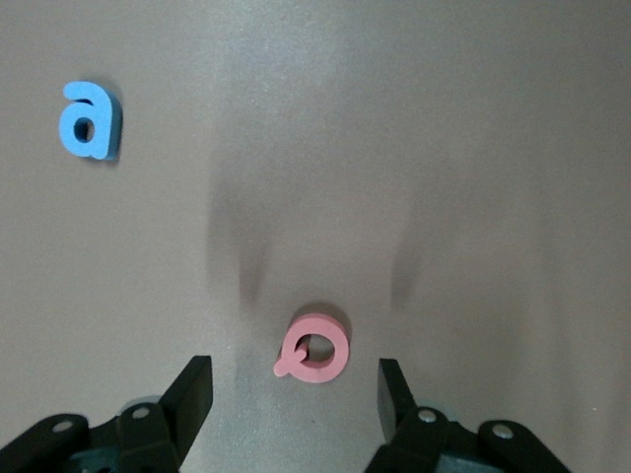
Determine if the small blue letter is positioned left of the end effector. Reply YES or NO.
YES.
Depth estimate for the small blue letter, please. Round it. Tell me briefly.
It's roughly 17 cm from the lens.
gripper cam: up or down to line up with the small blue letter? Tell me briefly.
Up from the camera's view.
